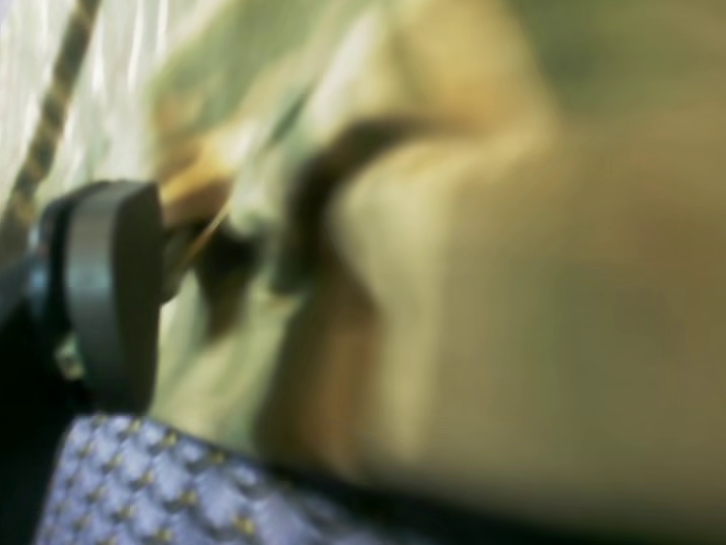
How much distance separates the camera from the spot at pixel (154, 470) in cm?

21.1

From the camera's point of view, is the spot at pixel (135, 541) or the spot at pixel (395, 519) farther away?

spot at pixel (135, 541)

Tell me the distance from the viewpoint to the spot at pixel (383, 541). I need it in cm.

14.0

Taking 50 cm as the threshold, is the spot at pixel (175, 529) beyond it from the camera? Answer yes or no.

no

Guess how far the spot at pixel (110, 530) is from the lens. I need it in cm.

22.9

